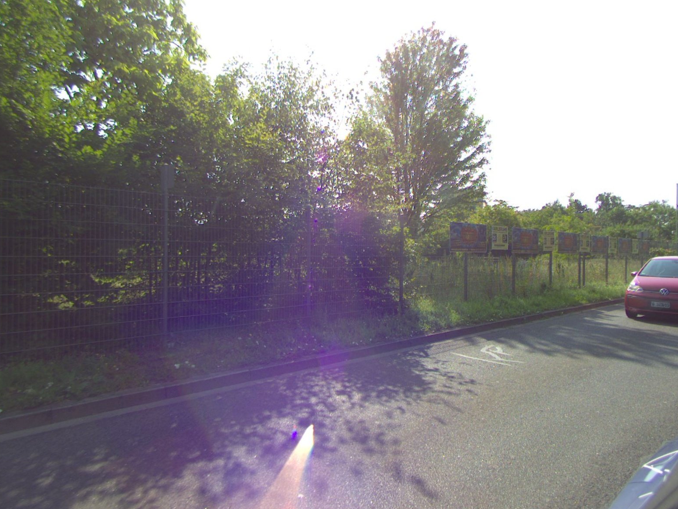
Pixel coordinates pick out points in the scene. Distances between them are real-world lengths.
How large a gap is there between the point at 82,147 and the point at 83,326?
2.30 metres

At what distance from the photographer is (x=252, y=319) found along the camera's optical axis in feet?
24.6

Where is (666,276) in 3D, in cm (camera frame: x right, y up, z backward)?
(752, -49, -1050)

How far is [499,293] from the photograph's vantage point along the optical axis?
12.0 metres

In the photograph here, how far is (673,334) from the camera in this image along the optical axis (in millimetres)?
8195

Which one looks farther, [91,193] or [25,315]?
[91,193]

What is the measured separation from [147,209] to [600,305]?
12205mm

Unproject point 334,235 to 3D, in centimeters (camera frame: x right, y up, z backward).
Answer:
(-11, 40, -948)

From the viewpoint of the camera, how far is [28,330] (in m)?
5.20

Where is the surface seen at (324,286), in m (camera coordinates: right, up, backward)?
(-0.25, -0.54, -7.61)

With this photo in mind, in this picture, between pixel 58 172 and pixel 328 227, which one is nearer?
pixel 58 172

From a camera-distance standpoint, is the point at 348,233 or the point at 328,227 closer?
the point at 348,233

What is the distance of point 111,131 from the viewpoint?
5.10 m

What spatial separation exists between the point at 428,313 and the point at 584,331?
2.94 meters

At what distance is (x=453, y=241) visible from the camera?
407 inches

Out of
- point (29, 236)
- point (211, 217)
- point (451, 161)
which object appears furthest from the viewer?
point (451, 161)

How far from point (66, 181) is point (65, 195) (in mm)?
443

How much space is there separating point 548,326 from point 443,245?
8.64 ft

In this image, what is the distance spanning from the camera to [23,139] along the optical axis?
4.77 meters

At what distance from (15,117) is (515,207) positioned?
52.4 meters

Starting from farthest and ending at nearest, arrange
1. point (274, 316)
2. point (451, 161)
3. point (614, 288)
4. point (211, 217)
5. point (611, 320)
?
1. point (451, 161)
2. point (614, 288)
3. point (611, 320)
4. point (274, 316)
5. point (211, 217)

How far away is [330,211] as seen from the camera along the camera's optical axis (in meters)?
8.97

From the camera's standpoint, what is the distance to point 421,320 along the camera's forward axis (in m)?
7.86
